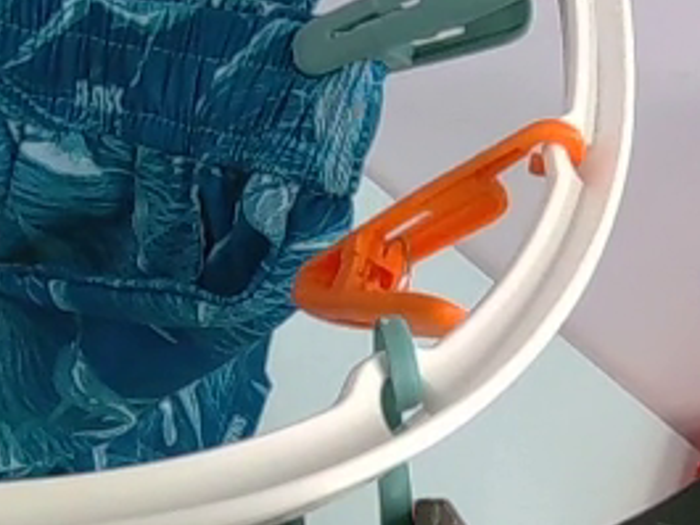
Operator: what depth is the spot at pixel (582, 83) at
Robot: The depth is 21.8 cm.
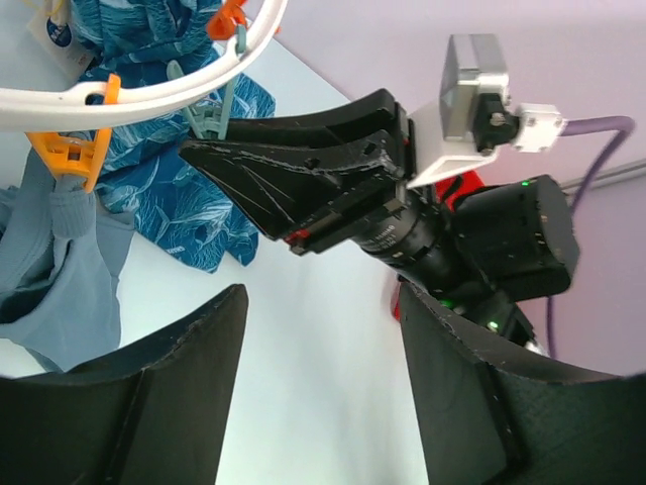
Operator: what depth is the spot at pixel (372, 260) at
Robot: The depth is 77.4 cm.
